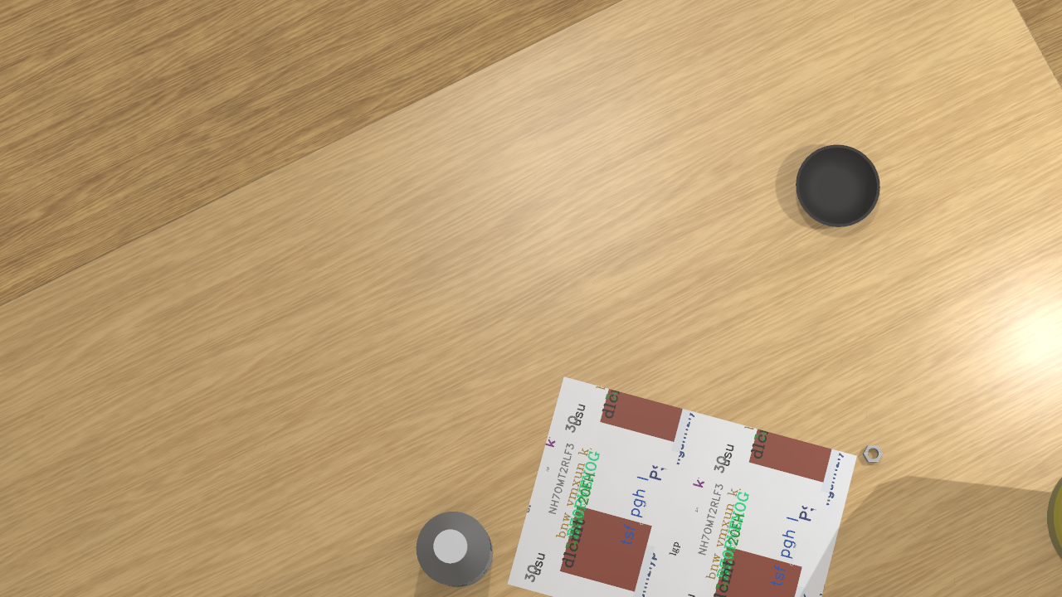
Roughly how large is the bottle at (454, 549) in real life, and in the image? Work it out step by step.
Real size: about 6.9 cm
Endpoints: (416, 549), (492, 549)
Size in the image = 492 - 416 = 76 px
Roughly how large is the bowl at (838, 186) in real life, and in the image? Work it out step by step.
Real size: about 8.3 cm
Endpoints: (808, 156), (867, 215)
Size in the image = sqrt((867 - 808)^2 + (215 - 156)^2) = 83 px
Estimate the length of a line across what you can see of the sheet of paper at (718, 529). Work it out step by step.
Real size: about 29.7 cm
Endpoints: (536, 480), (831, 560)
Size in the image = sqrt((831 - 536)^2 + (560 - 480)^2) = 306 px
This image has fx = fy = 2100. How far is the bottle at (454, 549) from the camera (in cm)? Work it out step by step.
Distance from the camera = focal length * real size / size in the image = 2100 * 6.9 / 76 = 190.7 cm
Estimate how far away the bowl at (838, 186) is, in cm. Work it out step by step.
Distance from the camera = focal length * real size / size in the image = 2100 * 8.3 / 83 = 210.0 cm
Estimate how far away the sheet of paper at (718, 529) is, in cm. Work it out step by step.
Distance from the camera = focal length * real size / size in the image = 2100 * 29.7 / 306 = 203.8 cm
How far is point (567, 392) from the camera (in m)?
2.070
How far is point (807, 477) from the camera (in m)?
2.056
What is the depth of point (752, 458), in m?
2.059
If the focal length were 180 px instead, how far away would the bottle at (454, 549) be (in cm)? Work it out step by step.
Distance from the camera = focal length * real size / size in the image = 180 * 6.9 / 76 = 16.3 cm
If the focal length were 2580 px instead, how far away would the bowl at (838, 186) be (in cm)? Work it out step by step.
Distance from the camera = focal length * real size / size in the image = 2580 * 8.3 / 83 = 258.0 cm
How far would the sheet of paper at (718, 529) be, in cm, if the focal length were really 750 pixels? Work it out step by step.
Distance from the camera = focal length * real size / size in the image = 750 * 29.7 / 306 = 72.8 cm
